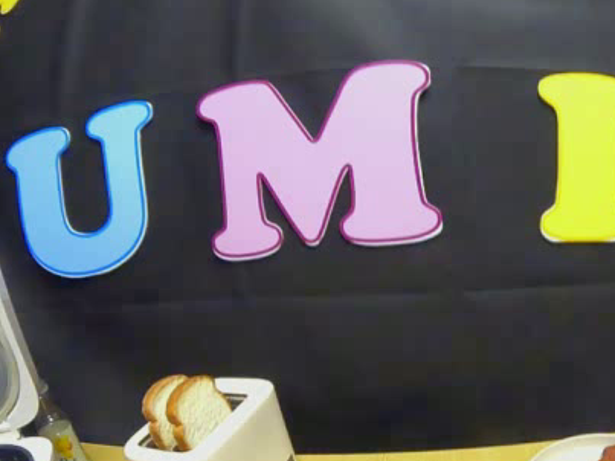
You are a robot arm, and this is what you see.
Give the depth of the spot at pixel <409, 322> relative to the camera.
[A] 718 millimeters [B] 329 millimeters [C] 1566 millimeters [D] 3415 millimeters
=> A
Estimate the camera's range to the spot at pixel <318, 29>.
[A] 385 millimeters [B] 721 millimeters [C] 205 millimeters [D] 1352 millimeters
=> B
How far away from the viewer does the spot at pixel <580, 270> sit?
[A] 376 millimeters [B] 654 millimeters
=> B
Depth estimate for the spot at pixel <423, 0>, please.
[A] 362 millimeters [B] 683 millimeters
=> B
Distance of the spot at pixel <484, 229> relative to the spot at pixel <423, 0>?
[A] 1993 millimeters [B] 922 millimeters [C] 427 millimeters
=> C
